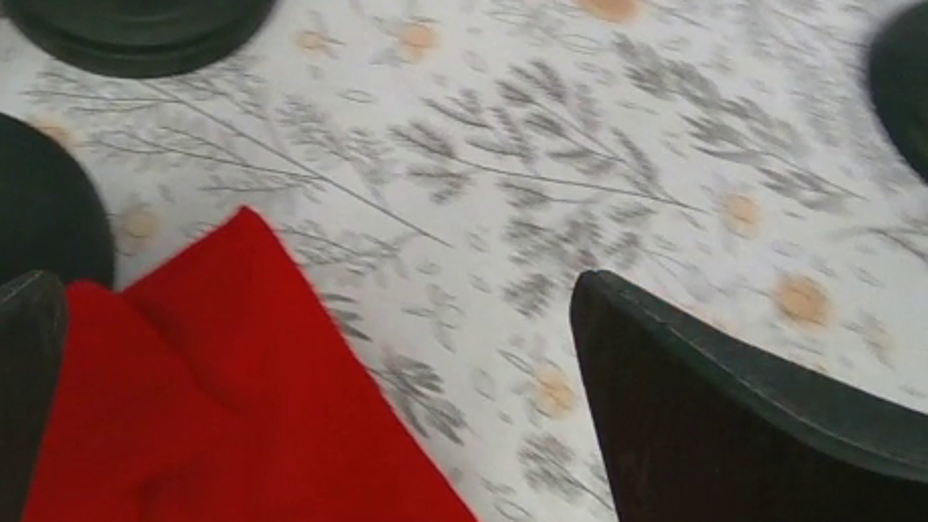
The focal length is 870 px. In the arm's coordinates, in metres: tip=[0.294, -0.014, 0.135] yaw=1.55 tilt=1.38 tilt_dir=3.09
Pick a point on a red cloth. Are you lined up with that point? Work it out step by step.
Red cloth: at (247, 514)
Spot straight below the gripper: (262, 419)
Error right in the picture: about -0.002 m
Error up in the picture: about -0.025 m
Picture right, in the arm's axes = (cos(yaw), sin(yaw)) = (cos(1.55), sin(1.55)) = (0.021, 1.000)
Picture up, in the arm's axes = (-sin(yaw), cos(yaw)) = (-1.000, 0.021)
Move = error right * picture right + error up * picture up = -0.002 * (0.021, 1.000) + (-0.025) * (-1.000, 0.021) = (0.025, -0.003) m
Goal = tip + move = (0.294, -0.014) + (0.025, -0.003) = (0.319, -0.017) m
Distance to move = sqrt(0.025^2 + (-0.003)^2) = 0.025 m
Lined up (within 0.02 m)? 0.025 >= 0.02, so no
